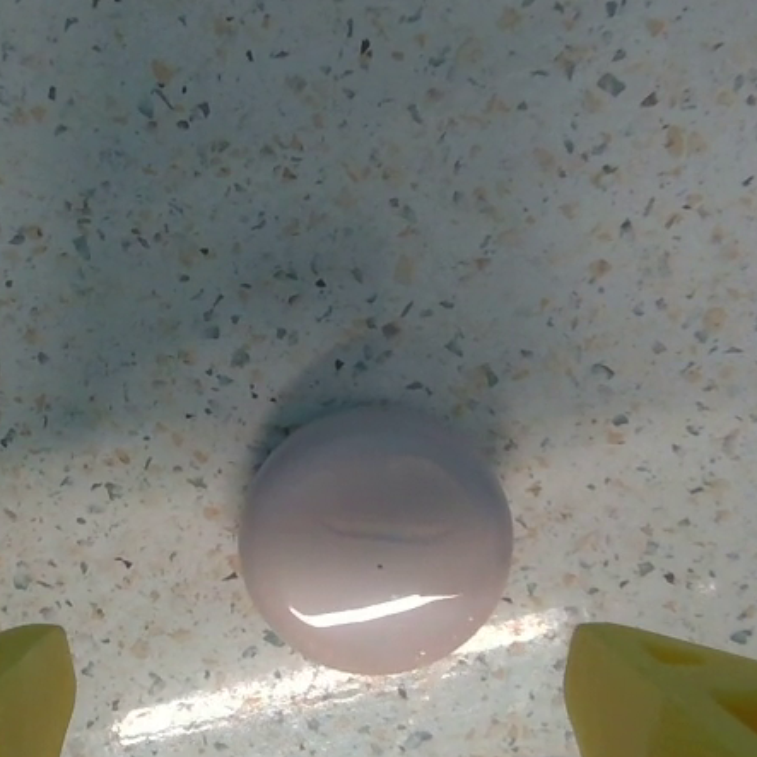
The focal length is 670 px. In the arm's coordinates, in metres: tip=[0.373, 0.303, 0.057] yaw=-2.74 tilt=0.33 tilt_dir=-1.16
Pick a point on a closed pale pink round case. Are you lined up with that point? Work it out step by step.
Closed pale pink round case: pixel (375, 537)
Where the gripper would land: (317, 593)
Gap right in the picture ≈ 0.010 m
Gap up in the picture ≈ 0.011 m
Picture right, in the arm's axes = (cos(yaw), sin(yaw)) = (cos(-2.74), sin(-2.74)) = (-0.920, -0.391)
Picture up, in the arm's axes = (-sin(yaw), cos(yaw)) = (0.391, -0.920)
Move = gap right * picture right + gap up * picture up = 0.010 * (-0.920, -0.391) + 0.011 * (0.391, -0.920) = (-0.005, -0.014) m
Goal = tip + move = (0.373, 0.303) + (-0.005, -0.014) = (0.368, 0.289) m
Distance to move = sqrt((-0.005)^2 + (-0.014)^2) = 0.015 m
Lined up (within 0.02 m)? 0.015 < 0.02, so yes
